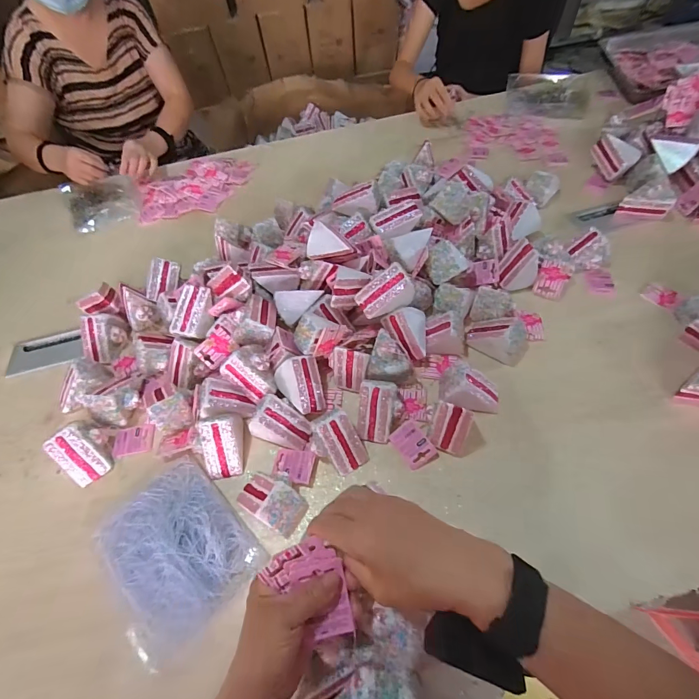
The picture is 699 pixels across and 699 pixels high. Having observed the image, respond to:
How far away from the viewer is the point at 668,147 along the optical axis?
2.743ft

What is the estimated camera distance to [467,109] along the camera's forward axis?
1.18m

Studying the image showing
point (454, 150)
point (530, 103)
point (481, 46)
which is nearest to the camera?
point (454, 150)

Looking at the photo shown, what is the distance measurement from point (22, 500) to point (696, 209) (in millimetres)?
1410

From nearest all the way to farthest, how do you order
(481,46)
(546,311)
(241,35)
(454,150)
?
(546,311) < (454,150) < (481,46) < (241,35)

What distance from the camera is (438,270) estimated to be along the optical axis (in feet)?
2.20

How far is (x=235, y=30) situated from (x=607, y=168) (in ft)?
7.56

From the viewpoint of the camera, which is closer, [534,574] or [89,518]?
[534,574]

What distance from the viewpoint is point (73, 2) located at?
1017 millimetres

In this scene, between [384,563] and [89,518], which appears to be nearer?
[384,563]

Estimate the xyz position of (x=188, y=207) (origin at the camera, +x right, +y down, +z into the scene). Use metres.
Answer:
(-0.425, -0.377, 0.987)

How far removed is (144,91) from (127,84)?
0.05 metres

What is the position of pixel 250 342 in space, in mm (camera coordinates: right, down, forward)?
(-170, -12, 640)

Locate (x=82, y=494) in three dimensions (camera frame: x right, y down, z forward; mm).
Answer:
(-421, 229, 588)

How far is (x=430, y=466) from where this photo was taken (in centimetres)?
55.2

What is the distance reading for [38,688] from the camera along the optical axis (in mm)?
480

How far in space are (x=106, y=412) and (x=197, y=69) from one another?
95.72 inches

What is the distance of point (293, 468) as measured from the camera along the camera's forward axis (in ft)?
1.84

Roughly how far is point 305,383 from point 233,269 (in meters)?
0.24

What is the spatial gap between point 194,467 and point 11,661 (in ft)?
1.05

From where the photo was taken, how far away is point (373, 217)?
2.409 feet

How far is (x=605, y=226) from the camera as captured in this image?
842 millimetres
